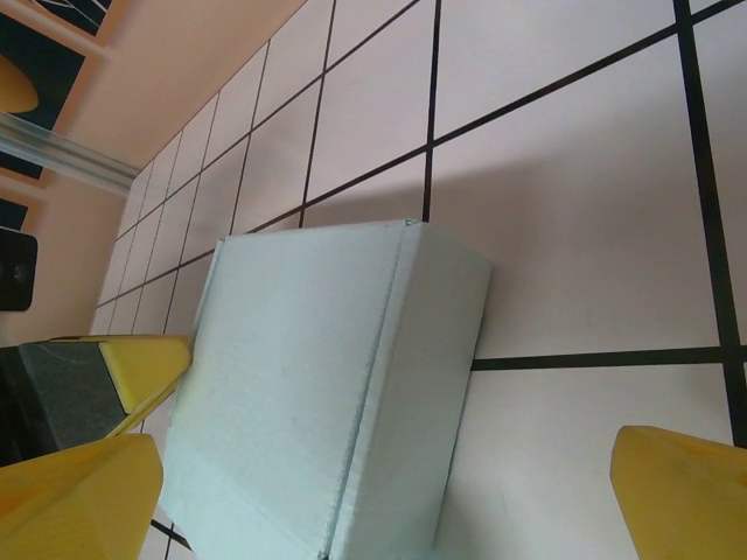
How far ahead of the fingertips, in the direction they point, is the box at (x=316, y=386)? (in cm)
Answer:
Approximately 5.4cm
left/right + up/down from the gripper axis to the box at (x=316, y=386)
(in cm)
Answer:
2.1cm left, then 2.6cm down
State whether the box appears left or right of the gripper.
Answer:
Left
